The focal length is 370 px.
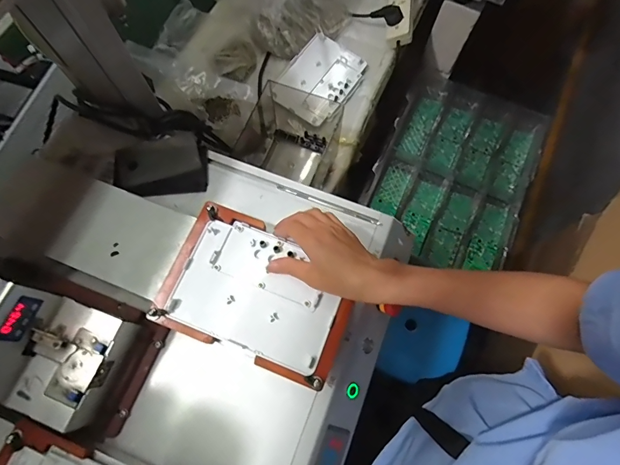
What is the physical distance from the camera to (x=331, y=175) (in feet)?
2.38

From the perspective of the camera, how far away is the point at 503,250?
828 millimetres

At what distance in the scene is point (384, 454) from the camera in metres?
0.52

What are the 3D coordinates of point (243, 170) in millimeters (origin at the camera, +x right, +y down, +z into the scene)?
(-101, -94, 565)

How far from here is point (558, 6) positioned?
1.41 metres

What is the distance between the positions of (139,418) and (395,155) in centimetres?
76.1

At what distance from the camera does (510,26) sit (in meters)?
1.59

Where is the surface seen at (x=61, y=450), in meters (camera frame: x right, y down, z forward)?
(-0.261, 0.229, 0.392)

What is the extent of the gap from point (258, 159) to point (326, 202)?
0.700 feet

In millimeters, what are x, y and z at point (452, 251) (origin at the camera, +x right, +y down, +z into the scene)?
(334, 45, 877)

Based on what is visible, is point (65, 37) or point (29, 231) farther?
point (29, 231)

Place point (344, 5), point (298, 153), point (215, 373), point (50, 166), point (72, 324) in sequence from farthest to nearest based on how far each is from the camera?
point (344, 5) → point (298, 153) → point (50, 166) → point (215, 373) → point (72, 324)

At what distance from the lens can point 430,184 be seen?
3.037ft

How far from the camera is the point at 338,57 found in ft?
2.54

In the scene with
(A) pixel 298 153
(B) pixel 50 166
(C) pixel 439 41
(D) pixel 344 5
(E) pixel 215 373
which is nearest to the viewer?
(E) pixel 215 373

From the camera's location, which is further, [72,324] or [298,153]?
[298,153]

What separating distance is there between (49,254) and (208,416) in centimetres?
29.7

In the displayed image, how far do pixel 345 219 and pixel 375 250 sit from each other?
62 mm

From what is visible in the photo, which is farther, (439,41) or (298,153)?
(439,41)

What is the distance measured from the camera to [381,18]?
0.78 metres

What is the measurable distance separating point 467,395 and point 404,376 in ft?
1.53

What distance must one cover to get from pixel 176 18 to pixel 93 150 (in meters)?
0.35

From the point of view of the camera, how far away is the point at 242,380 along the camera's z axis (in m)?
0.48
